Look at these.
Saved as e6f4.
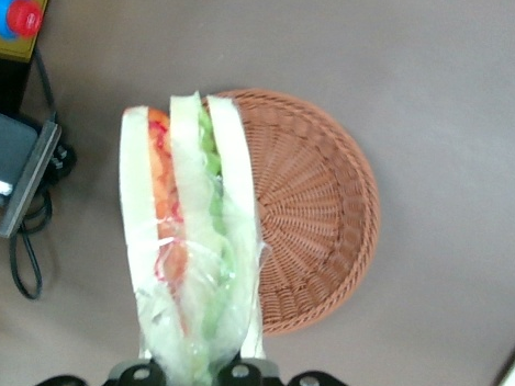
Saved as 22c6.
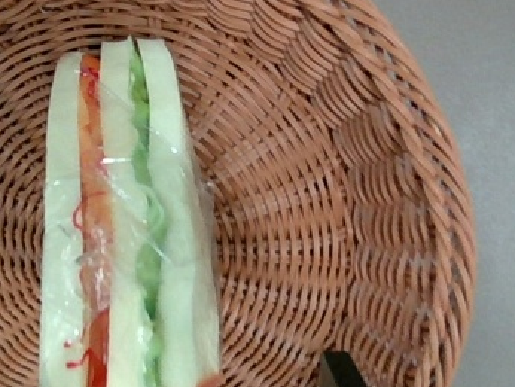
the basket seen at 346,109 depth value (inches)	9.2
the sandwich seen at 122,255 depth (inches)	6.8
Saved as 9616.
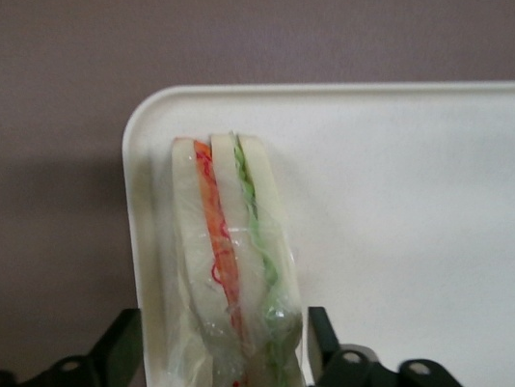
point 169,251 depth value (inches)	8.7
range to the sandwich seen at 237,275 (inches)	6.3
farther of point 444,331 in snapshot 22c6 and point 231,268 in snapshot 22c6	point 231,268 in snapshot 22c6
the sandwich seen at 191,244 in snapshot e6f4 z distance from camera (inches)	5.6
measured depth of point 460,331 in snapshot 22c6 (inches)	8.8
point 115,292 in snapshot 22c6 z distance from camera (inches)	6.6
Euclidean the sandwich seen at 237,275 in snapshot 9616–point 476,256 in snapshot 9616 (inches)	6.7
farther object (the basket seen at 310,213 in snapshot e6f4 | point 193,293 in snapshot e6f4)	basket seen at 310,213 in snapshot e6f4
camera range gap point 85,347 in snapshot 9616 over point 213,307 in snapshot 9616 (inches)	3.2
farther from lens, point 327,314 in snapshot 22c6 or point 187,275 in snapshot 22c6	point 327,314 in snapshot 22c6
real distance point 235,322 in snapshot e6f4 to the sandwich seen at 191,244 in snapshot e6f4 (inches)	1.2
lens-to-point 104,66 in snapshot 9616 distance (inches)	8.2
